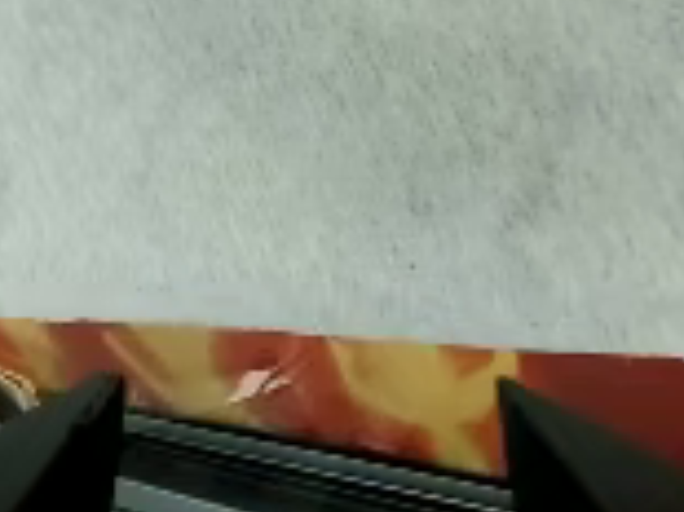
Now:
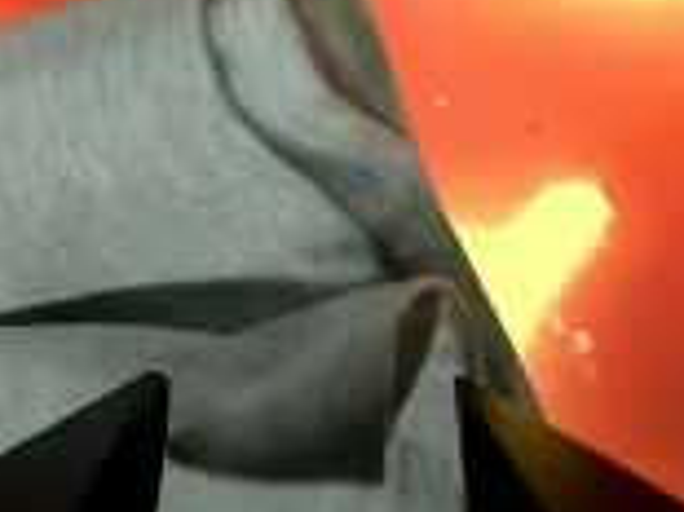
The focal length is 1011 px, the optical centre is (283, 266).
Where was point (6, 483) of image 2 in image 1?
on the gripper
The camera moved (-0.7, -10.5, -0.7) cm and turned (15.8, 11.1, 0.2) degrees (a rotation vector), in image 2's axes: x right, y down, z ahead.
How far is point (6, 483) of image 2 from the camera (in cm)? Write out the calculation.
Match in image 1: it moves with the camera, so can't triangulate
Estimated depth ≈ 12.0 cm
